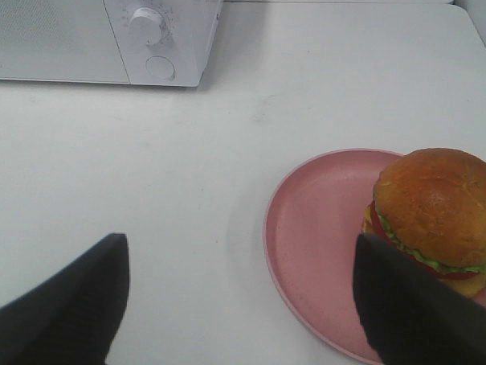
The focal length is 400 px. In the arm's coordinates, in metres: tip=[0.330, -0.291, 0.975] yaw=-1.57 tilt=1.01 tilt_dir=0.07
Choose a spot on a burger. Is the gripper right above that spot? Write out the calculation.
Burger: at (439, 209)
Where the gripper would land: below the image
Gap right in the image ~ 0.129 m
Gap up in the image ~ 0.096 m
Image right, in the arm's axes = (cos(yaw), sin(yaw)) = (cos(-1.57), sin(-1.57)) = (0.001, -1.000)
Image up, in the arm's axes = (-sin(yaw), cos(yaw)) = (1.000, 0.001)
Move = gap right * image right + gap up * image up = 0.129 * (0.001, -1.000) + 0.096 * (1.000, 0.001) = (0.096, -0.129) m
Target = tip + move = (0.330, -0.291) + (0.096, -0.129) = (0.426, -0.420) m
Length of the move = sqrt(0.096**2 + (-0.129)**2) = 0.161 m
Lined up (within 0.02 m)? 0.161 >= 0.02, so no
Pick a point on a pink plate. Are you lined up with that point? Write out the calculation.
Pink plate: at (315, 220)
Where the gripper would land: below the image
Gap right in the image ~ 0.051 m
Gap up in the image ~ 0.142 m
Image right, in the arm's axes = (cos(yaw), sin(yaw)) = (cos(-1.57), sin(-1.57)) = (0.001, -1.000)
Image up, in the arm's axes = (-sin(yaw), cos(yaw)) = (1.000, 0.001)
Move = gap right * image right + gap up * image up = 0.051 * (0.001, -1.000) + 0.142 * (1.000, 0.001) = (0.142, -0.051) m
Target = tip + move = (0.330, -0.291) + (0.142, -0.051) = (0.472, -0.342) m
Length of the move = sqrt(0.142**2 + (-0.051)**2) = 0.151 m
Lined up (within 0.02 m)? 0.151 >= 0.02, so no
